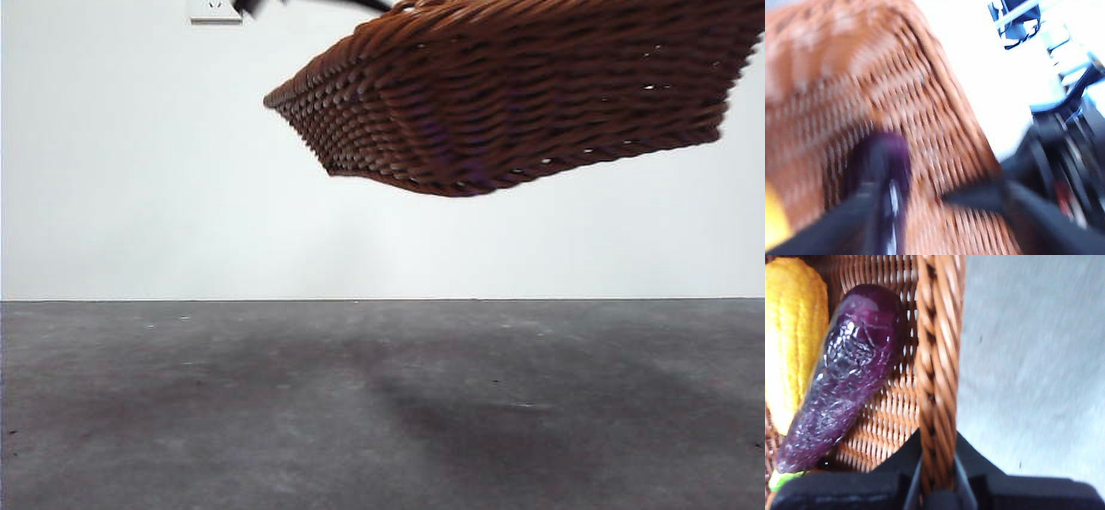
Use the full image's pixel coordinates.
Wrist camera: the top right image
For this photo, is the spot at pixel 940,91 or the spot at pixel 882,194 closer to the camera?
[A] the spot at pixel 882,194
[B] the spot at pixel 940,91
A
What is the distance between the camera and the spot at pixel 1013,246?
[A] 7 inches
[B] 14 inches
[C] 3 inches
C
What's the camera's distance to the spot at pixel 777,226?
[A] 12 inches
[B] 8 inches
B
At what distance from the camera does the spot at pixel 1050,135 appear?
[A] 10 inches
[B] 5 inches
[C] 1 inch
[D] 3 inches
A
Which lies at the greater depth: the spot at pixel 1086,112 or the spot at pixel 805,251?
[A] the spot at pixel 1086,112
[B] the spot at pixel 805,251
A
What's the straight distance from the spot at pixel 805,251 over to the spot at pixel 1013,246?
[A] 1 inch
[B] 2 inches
B
